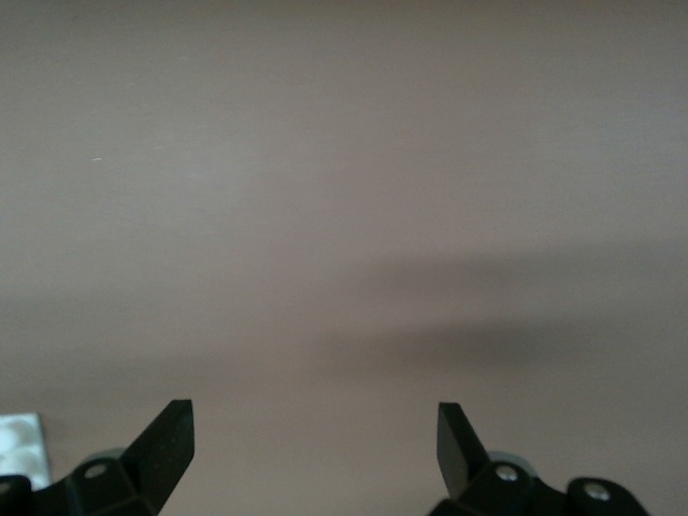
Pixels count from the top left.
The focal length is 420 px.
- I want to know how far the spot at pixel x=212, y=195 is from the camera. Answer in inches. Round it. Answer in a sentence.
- The estimated depth of the spot at pixel x=212, y=195 from the camera is 15 inches.
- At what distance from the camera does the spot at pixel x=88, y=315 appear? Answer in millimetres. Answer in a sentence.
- From the lens, the spot at pixel x=88, y=315 is about 395 millimetres away.
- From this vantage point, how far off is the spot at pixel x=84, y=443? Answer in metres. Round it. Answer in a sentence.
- The depth of the spot at pixel x=84, y=443 is 0.41 metres.
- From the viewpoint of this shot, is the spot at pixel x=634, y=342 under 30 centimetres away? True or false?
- false
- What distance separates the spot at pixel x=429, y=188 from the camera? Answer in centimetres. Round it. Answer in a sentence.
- From where the picture was taken, the spot at pixel x=429, y=188 is about 37 centimetres away.
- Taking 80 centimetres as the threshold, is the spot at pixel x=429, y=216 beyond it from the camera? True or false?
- false
